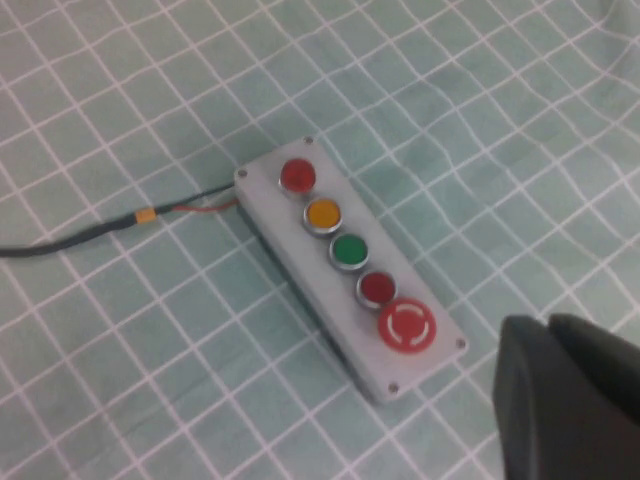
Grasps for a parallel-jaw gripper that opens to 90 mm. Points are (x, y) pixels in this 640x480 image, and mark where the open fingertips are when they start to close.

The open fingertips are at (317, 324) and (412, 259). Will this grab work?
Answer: Yes

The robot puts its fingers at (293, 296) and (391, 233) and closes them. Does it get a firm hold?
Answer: Yes

